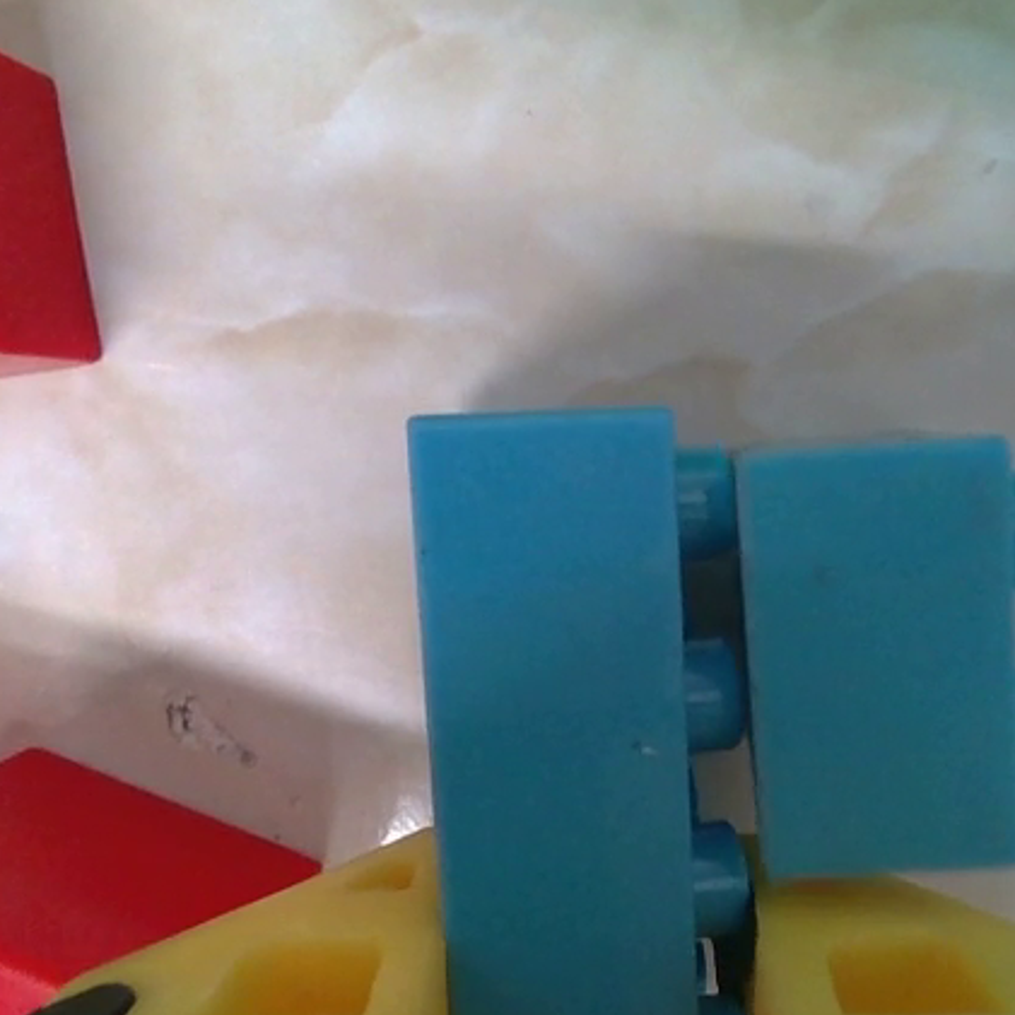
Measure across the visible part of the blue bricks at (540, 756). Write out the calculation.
Real size ~ 2.3 cm
Edges: (432, 762), (731, 746)
Size in the image = sqrt((731 - 432)**2 + (762 - 746)**2) = 299 px
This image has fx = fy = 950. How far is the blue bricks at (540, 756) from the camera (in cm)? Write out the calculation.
Depth = focal length * real size / size in the image = 950 * 2.3 / 299 = 7.3 cm
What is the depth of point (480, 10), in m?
0.097
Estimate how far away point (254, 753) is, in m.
0.109
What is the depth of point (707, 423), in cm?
9.9
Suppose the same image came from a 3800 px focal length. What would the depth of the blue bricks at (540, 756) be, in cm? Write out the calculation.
Depth = focal length * real size / size in the image = 3800 * 2.3 / 299 = 29.2 cm
